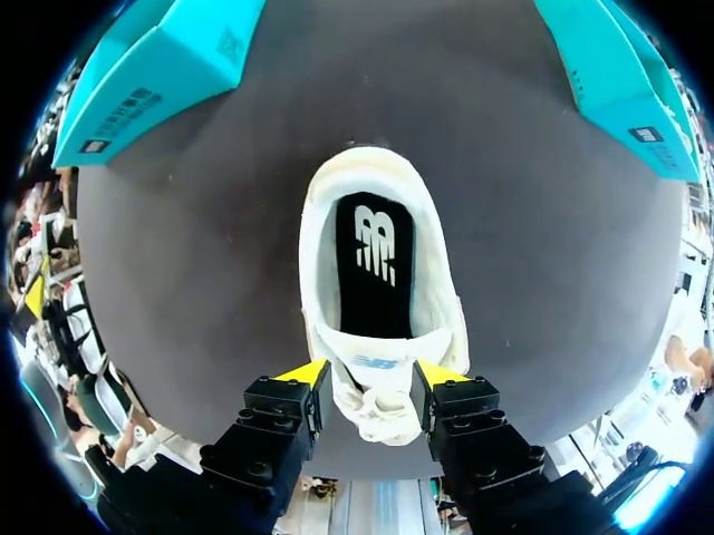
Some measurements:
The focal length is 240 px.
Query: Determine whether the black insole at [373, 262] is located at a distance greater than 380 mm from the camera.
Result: No
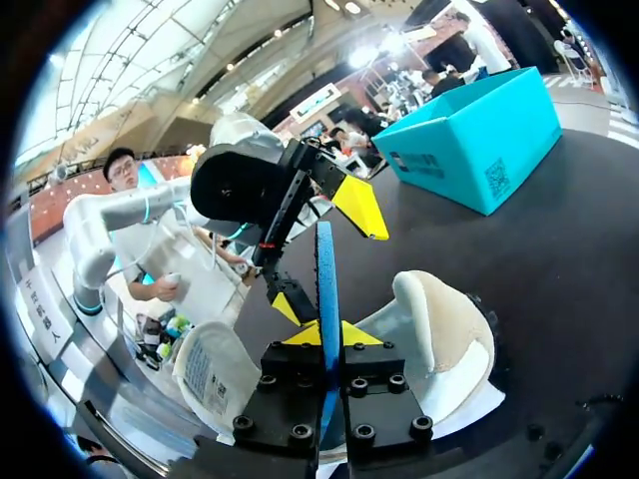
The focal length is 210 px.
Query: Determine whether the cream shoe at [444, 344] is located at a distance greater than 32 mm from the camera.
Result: Yes
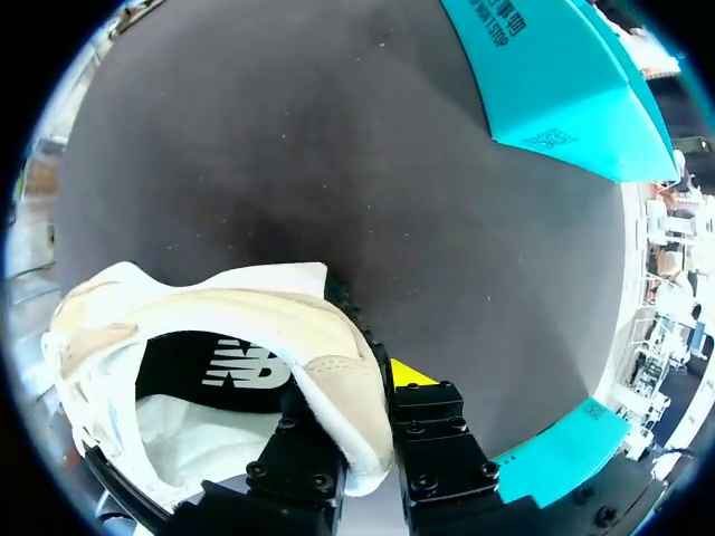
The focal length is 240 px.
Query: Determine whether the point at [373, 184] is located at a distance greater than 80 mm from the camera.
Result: Yes
